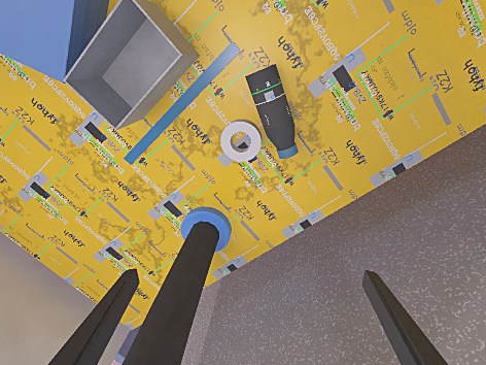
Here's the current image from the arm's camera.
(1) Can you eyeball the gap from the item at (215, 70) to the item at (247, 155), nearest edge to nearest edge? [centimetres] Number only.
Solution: 5.9
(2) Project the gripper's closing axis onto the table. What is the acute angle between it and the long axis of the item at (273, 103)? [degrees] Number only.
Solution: 68
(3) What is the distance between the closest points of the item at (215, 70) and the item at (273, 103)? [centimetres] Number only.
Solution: 3.0
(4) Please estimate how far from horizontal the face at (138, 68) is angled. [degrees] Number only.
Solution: 0
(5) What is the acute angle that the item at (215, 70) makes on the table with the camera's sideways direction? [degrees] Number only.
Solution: 43
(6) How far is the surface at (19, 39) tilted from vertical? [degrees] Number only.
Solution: 90
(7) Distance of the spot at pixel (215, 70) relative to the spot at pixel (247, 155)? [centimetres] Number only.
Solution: 12.6
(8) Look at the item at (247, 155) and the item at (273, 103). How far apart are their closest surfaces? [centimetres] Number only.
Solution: 1.0
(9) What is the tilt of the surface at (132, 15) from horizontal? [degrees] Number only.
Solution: 90
